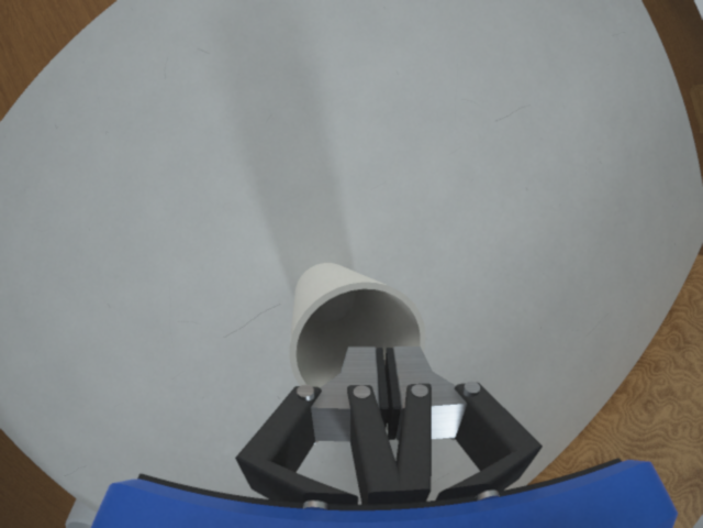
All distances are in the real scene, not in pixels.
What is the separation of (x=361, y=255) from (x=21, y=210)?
0.274m

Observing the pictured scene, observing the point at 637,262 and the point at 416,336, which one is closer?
the point at 416,336

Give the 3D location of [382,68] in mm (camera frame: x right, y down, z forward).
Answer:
(23, -142, 214)

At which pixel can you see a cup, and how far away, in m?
[346, 320], 0.233 m

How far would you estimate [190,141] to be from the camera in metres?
0.194

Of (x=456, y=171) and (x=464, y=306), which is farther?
(x=464, y=306)

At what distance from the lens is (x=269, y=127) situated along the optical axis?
0.205 m

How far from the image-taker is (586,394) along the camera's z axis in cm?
35.4

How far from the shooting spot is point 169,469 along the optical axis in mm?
234

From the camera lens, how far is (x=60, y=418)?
200 millimetres

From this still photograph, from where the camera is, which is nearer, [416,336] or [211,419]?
[416,336]

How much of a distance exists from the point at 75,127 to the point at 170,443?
0.264 meters

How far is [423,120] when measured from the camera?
0.229m

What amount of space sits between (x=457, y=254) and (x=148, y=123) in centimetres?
24.9

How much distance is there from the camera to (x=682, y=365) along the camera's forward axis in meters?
0.363

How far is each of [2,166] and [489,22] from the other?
1.401 ft

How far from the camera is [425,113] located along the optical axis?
0.228 meters

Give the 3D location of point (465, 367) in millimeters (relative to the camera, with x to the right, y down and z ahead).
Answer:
(104, 95, 283)
